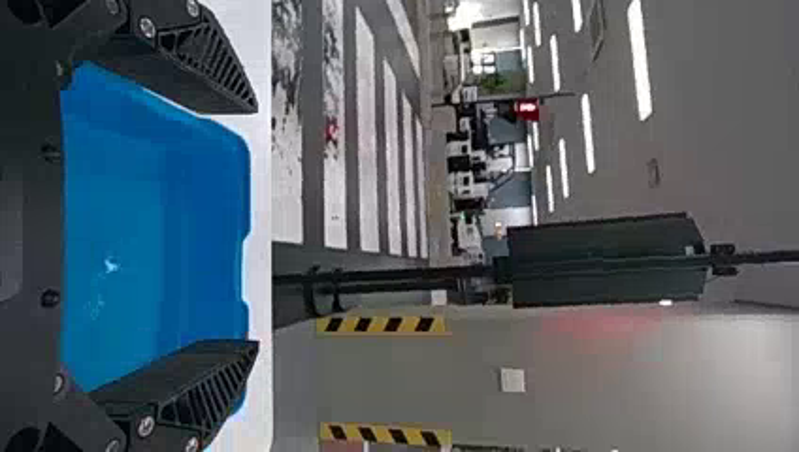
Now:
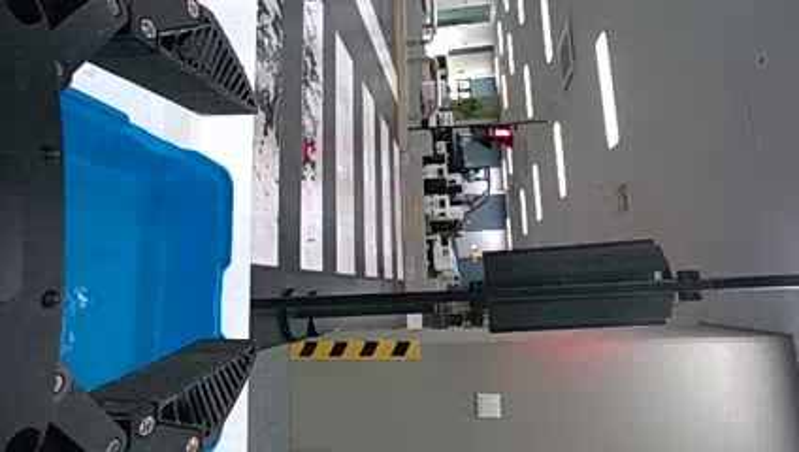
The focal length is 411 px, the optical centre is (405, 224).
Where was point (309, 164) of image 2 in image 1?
[332, 143]
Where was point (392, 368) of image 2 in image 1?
[417, 343]
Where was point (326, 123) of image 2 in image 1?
[348, 100]
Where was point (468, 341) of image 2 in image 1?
[492, 318]
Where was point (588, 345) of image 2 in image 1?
[615, 322]
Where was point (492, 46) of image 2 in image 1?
[518, 16]
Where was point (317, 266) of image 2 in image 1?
[341, 244]
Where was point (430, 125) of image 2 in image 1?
[453, 101]
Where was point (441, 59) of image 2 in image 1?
[464, 32]
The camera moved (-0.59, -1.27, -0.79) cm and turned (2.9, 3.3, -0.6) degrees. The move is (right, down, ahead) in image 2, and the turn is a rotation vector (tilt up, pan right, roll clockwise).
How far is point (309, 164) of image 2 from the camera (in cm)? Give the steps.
In image 1: (332, 143)
Lens distortion: small
With the camera's turn undone = (332, 143) rotated by (-2.9, -3.3, 0.6) degrees = (309, 163)
Parallax in y = 163 - 164 = -1 px, too small to triangulate
Depth ≈ 302.3 cm
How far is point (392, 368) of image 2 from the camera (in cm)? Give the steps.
In image 1: (417, 343)
Lens distortion: small
With the camera's turn undone = (417, 343) rotated by (-2.9, -3.3, 0.6) degrees = (392, 366)
Parallax in y = 366 - 368 = -2 px, too small to triangulate
Depth ≈ 237.8 cm
